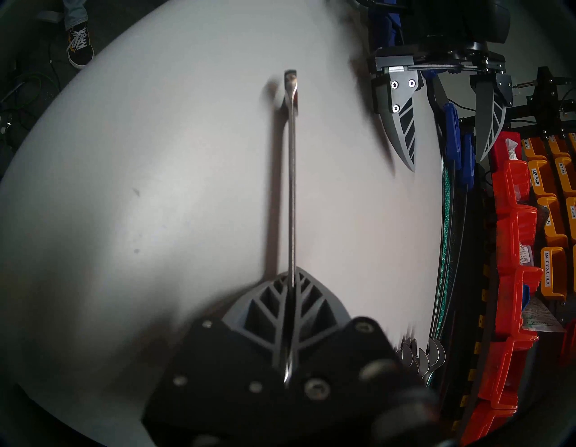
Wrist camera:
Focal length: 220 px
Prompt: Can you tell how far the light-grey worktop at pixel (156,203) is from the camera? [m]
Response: 0.077 metres or so.

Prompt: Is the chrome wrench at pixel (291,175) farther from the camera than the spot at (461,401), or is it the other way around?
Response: The spot at (461,401) is farther.

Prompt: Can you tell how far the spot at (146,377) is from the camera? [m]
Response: 0.068 metres from the camera.

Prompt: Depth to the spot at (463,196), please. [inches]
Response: The camera is 14.9 inches from the spot at (463,196).

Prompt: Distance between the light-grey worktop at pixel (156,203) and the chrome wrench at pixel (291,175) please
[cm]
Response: Just about 6.2 centimetres.

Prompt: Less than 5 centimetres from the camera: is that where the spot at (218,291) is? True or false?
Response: false

